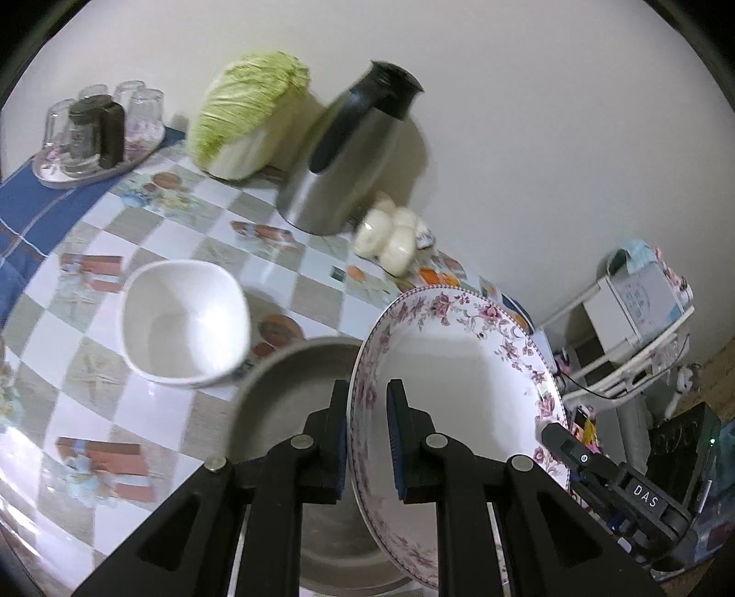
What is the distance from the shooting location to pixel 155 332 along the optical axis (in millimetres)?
214

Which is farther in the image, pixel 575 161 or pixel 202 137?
pixel 575 161

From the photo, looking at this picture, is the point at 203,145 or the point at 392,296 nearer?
the point at 203,145

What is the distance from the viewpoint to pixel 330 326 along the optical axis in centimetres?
33.5

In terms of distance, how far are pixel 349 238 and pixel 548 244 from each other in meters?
0.48

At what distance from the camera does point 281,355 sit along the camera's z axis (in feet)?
0.72

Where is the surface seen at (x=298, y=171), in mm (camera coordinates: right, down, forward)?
(-95, -203, 353)

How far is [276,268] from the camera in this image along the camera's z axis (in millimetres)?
337

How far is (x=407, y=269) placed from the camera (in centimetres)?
44.3

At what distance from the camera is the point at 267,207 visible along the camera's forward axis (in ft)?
1.29

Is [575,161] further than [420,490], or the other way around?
[575,161]

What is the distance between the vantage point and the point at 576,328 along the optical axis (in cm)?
81.4

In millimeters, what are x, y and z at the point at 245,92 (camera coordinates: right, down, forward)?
(-151, -278, 244)

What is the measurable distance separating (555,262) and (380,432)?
0.71 m

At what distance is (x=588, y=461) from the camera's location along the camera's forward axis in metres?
0.12

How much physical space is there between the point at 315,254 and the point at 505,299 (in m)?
0.51

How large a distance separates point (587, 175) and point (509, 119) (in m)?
0.23

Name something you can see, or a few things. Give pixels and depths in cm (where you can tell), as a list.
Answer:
- metal basin (285,395): 22.9 cm
- white square bowl (184,322): 23.6 cm
- cabbage (248,110): 26.4 cm
- steel jug (345,152)
- flowered plate (460,368): 18.0 cm
